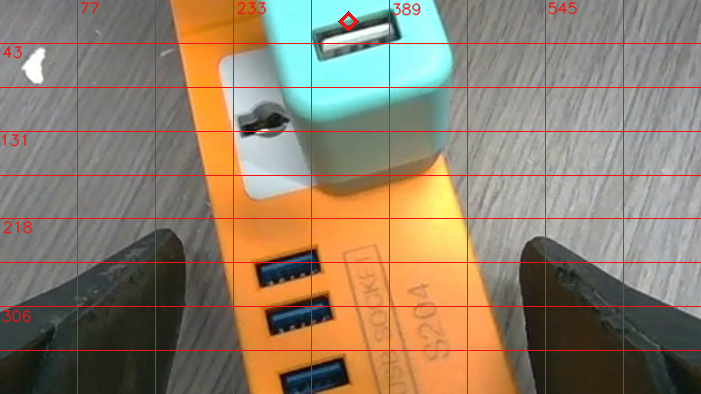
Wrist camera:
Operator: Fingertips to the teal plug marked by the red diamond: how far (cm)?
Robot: 6 cm.
